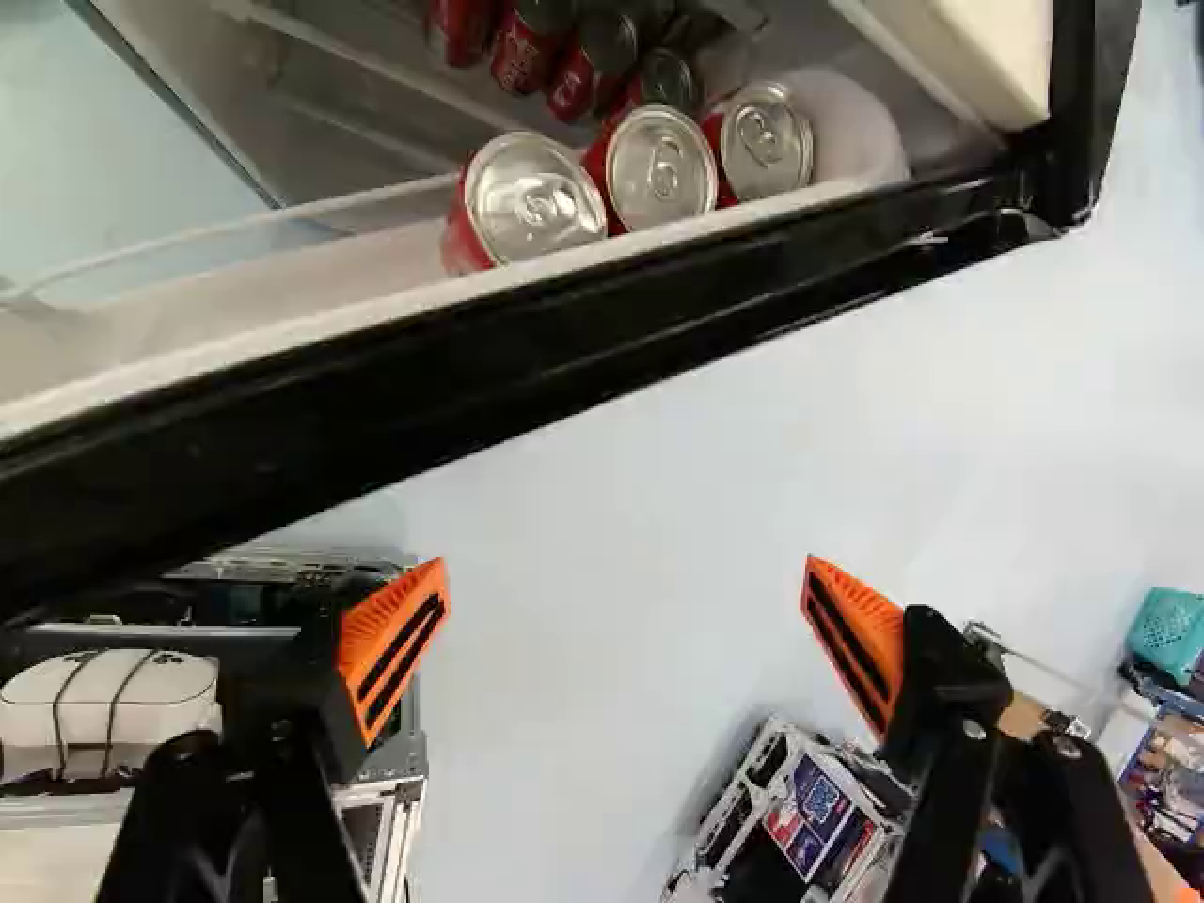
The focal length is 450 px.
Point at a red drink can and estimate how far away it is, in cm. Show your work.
Position in the image: (587, 79)
Edge pixels: (569, 54), (619, 81)
Apparent size = sqrt((619 - 569)**2 + (81 - 54)**2) = 57 px
Real size ~ 4.5 cm
Distance = focal length * real size / apparent size = 450 * 4.5 / 57 = 35.5 cm
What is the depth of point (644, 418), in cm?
103.6
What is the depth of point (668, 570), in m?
1.180
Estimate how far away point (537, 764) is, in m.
1.157
